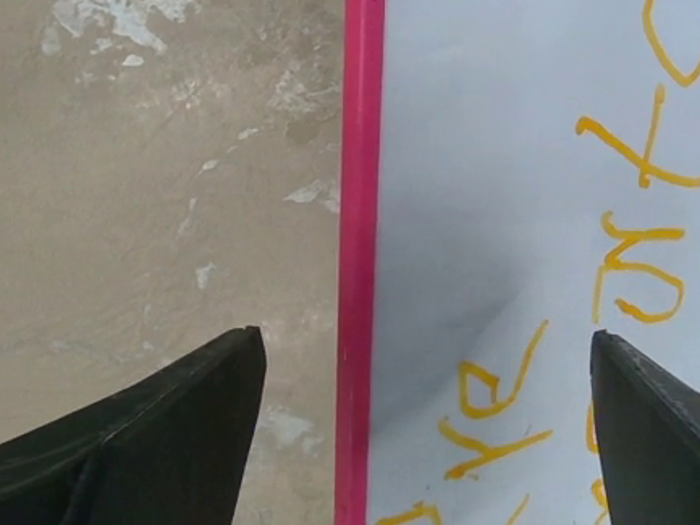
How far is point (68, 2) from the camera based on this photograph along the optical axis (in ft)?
0.984

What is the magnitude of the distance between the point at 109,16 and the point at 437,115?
211 millimetres

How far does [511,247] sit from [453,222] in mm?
21

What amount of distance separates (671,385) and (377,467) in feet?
0.254

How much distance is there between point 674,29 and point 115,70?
229 millimetres

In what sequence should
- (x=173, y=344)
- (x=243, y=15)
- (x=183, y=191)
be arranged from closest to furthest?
(x=243, y=15), (x=183, y=191), (x=173, y=344)

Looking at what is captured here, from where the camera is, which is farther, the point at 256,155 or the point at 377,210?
the point at 256,155

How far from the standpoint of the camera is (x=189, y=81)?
30.8 centimetres

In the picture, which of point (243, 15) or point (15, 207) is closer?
point (243, 15)

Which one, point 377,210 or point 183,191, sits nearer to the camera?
point 377,210

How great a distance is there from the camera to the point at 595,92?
0.164 metres

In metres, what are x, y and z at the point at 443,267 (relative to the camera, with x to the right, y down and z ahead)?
(0.021, 0.001, 0.155)

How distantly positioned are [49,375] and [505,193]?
0.273 metres

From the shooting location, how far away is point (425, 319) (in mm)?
157

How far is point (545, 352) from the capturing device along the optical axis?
18.4cm

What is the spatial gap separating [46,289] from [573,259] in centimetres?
25.4

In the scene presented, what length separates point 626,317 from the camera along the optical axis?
7.95 inches

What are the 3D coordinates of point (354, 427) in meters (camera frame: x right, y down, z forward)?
(0.002, 0.036, 0.156)

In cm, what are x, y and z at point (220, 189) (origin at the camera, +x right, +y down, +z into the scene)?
(-5.6, -3.3, 32.3)

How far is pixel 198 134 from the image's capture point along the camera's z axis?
31.5 cm

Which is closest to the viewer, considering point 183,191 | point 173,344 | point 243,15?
point 243,15

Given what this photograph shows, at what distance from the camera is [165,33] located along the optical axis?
11.89 inches

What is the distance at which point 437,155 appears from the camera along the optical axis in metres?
0.144
